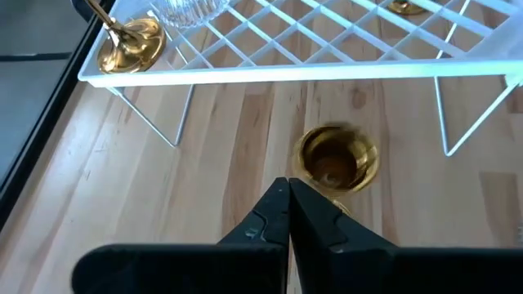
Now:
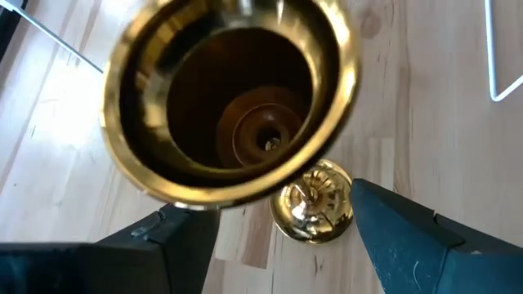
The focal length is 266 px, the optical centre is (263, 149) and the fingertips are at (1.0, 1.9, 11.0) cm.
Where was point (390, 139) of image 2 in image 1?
[377, 183]
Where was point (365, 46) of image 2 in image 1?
[356, 114]
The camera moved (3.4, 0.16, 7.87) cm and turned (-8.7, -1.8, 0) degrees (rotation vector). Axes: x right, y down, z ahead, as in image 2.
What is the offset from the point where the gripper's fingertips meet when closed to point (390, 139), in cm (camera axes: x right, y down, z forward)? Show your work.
Same point in image 1: (377, 183)
Lens distortion: small
With the camera's turn undone = (377, 183) rotated by (8.7, 1.8, 0) degrees = (386, 143)
Parallax in x = 386 - 390 = -4 px, too small to triangulate
Depth ≈ 21.5 cm
Right of the camera = (x - centre x) · depth / focal length = (390 - 263) · 21.5 / 266 = 10.3 cm
Down from the camera = (y - centre y) · depth / focal length = (139 - 149) · 21.5 / 266 = -0.8 cm
From the fingertips = (right, down, depth) - fingertips = (10.3, -0.8, 21.5) - (1.0, 1.9, 11.0) = (9.3, -2.7, 10.5) cm
If I closed now, would that point be between the fingertips? no
